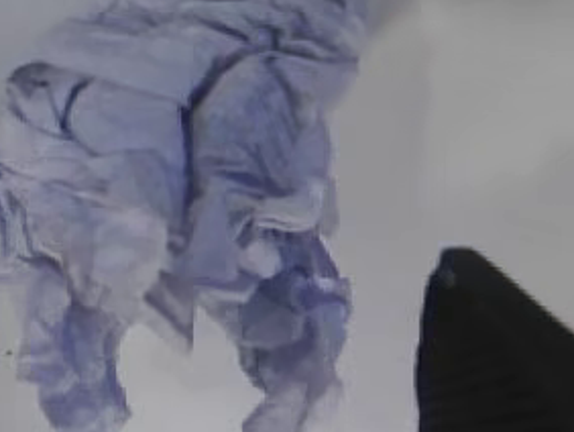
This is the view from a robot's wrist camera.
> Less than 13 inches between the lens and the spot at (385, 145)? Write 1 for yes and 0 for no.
1
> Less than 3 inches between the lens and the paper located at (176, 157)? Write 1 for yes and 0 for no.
0
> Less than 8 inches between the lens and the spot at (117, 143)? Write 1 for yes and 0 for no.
1
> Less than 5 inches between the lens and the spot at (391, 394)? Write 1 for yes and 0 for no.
0
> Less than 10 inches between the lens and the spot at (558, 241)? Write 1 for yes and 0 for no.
1
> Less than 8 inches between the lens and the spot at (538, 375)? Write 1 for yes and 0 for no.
1
